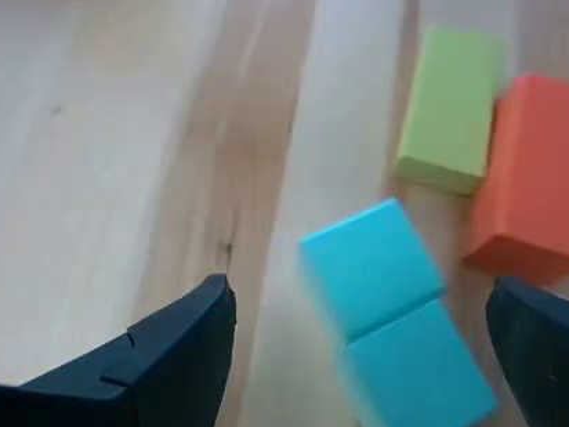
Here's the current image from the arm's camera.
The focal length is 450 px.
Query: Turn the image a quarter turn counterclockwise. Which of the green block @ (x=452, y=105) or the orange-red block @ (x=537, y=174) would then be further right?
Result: the orange-red block
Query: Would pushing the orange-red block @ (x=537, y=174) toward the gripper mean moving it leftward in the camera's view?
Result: yes
